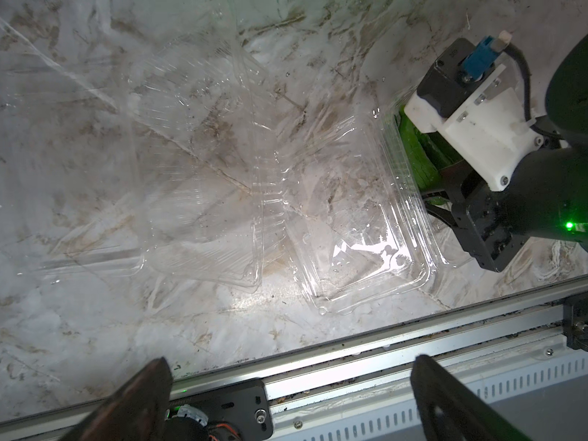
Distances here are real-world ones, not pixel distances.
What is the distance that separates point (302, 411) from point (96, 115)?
377mm

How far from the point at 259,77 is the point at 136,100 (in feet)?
0.40

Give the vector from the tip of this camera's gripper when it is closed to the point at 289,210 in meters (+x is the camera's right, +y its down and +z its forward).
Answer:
(-0.005, -0.063, 0.179)

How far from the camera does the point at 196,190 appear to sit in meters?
0.26

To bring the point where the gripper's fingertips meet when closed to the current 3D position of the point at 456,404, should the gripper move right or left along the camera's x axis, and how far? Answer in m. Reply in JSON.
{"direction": "right", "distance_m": 0.046}

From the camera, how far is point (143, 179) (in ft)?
0.82

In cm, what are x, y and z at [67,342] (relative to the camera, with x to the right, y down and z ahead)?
(-24.0, 12.1, 25.7)

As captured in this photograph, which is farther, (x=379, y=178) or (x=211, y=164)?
(x=379, y=178)

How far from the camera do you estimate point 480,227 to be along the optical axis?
19.8cm

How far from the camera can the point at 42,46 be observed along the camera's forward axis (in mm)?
228

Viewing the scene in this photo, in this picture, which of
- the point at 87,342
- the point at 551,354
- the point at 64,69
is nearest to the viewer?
the point at 64,69

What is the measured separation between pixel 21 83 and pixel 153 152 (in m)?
0.12

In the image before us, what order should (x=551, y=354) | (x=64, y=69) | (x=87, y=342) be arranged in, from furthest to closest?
(x=551, y=354)
(x=87, y=342)
(x=64, y=69)

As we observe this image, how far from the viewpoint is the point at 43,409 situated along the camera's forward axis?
26.0 cm

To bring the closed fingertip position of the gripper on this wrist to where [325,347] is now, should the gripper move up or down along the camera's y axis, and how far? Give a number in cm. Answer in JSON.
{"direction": "down", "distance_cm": 9.1}

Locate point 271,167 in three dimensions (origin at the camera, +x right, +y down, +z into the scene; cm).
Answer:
(-2.4, -5.2, 26.5)

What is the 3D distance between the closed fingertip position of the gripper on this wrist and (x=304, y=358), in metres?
0.22

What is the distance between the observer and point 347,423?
0.31m

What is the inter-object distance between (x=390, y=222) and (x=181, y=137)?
24.4 cm

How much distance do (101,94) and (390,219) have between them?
1.050 feet

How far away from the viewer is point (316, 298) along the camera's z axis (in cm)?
28.7

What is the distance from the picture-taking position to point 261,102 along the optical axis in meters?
0.26

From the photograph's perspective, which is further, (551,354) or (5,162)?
(551,354)

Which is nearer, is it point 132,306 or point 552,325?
point 132,306

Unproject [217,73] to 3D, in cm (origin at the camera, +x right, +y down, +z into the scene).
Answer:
(-7.6, -13.6, 24.9)

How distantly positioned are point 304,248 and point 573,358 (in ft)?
1.36

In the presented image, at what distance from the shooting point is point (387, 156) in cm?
28.1
